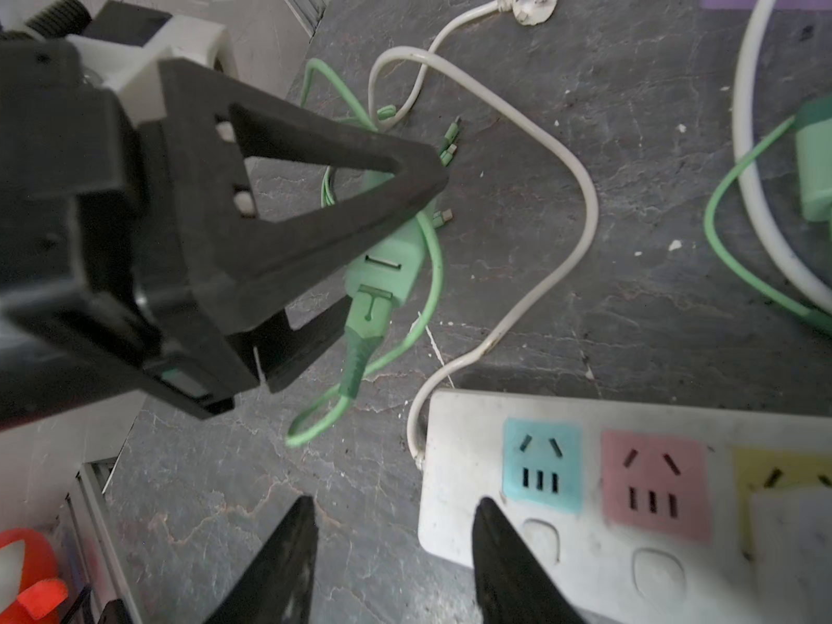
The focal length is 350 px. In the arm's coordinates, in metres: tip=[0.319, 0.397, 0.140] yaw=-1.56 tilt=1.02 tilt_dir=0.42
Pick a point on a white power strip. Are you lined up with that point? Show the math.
White power strip: pixel (647, 557)
Where the gripper would land if lowered vertically: (498, 499)
Gap right in the picture ≈ 0.056 m
Gap up in the picture ≈ -0.019 m
Picture right, in the arm's axes = (cos(yaw), sin(yaw)) = (cos(-1.56), sin(-1.56)) = (0.011, -1.000)
Picture up, in the arm's axes = (-sin(yaw), cos(yaw)) = (1.000, 0.011)
Move = gap right × picture right + gap up × picture up = 0.056 × (0.011, -1.000) + (-0.019) × (1.000, 0.011) = (-0.018, -0.056) m
Goal = tip + move = (0.319, 0.397) + (-0.018, -0.056) = (0.301, 0.341) m
Distance to move = √((-0.018)² + (-0.056)²) = 0.059 m
Lined up (within 0.02 m)? 0.059 ≥ 0.02, so no
